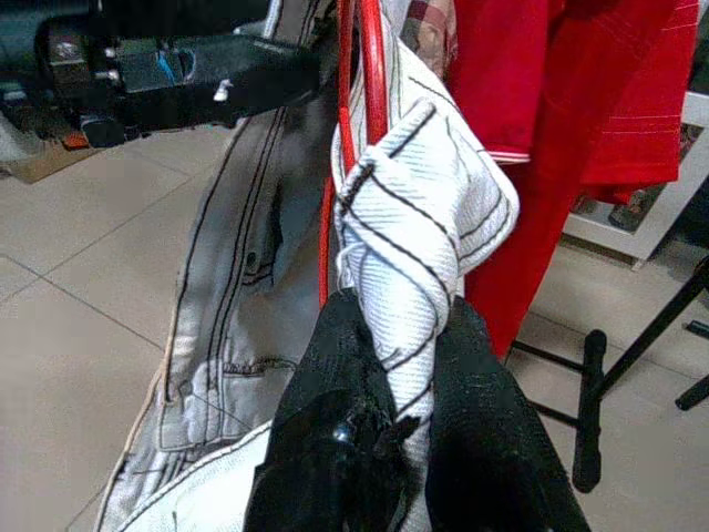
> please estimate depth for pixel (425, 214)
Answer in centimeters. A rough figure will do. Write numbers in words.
seven centimetres
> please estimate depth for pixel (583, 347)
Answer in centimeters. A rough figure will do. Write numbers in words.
ninety-seven centimetres
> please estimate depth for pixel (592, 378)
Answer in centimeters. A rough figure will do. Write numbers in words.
ninety-one centimetres
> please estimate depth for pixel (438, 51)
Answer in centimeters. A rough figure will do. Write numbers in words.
fifty centimetres
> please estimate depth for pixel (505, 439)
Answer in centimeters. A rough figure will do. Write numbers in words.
six centimetres
